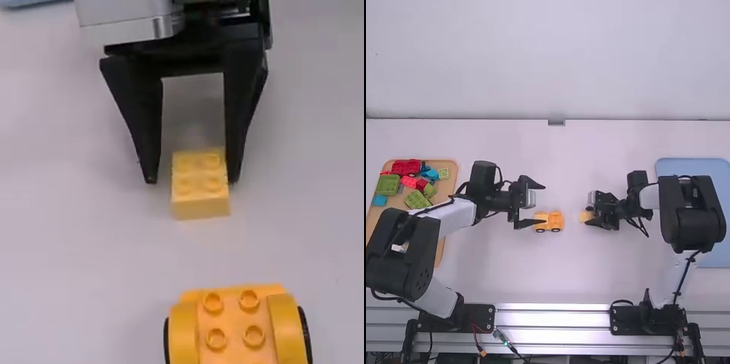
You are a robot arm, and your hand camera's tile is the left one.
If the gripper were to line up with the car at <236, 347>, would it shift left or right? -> right
